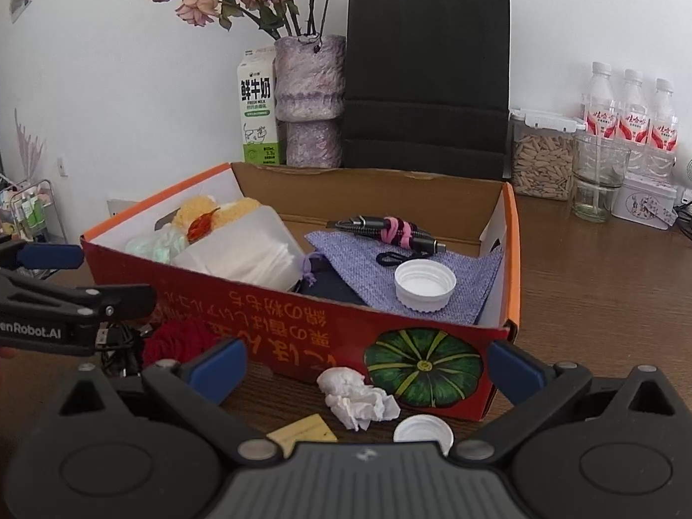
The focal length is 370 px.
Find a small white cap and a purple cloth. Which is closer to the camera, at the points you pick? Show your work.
Small white cap: pixel (423, 283), depth: about 24.6 cm
Purple cloth: pixel (351, 254), depth: about 27.5 cm
Compare the depths: 24.6 < 27.5
Closer to the camera: small white cap
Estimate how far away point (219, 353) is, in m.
0.104
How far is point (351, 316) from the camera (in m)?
0.173
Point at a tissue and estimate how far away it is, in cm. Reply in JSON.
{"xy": [357, 404], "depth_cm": 18.0}
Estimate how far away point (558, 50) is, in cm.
49.2
